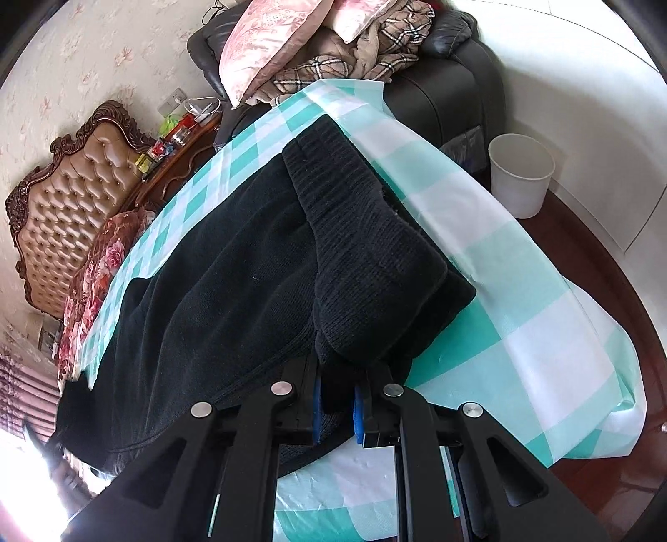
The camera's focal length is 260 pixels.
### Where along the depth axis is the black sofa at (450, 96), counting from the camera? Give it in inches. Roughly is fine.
approx. 21 in

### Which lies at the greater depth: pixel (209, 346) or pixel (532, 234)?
pixel (532, 234)

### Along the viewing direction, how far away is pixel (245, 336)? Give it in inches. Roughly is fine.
approx. 7 in

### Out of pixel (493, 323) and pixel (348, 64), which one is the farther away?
pixel (348, 64)

